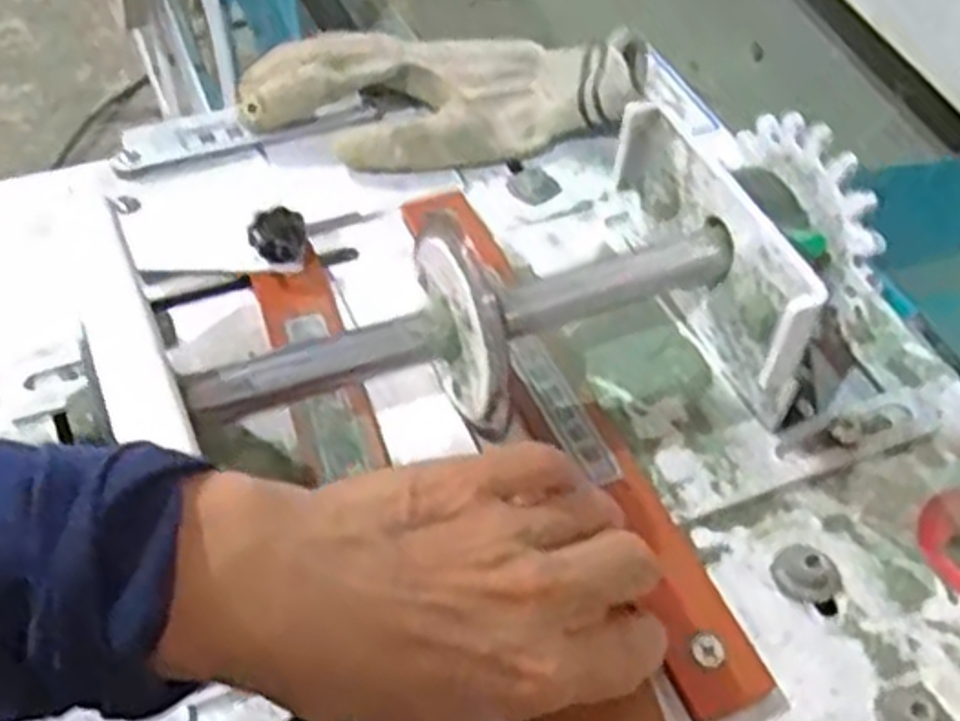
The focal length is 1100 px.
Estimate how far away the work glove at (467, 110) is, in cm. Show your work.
Opposite edges: (238, 102), (638, 99)
Real size ≈ 20.0 cm
Size in the image = sqrt((638 - 238)^2 + (102 - 99)^2) = 400 px
Depth = focal length * real size / size in the image = 1100 * 20.0 / 400 = 55.0 cm
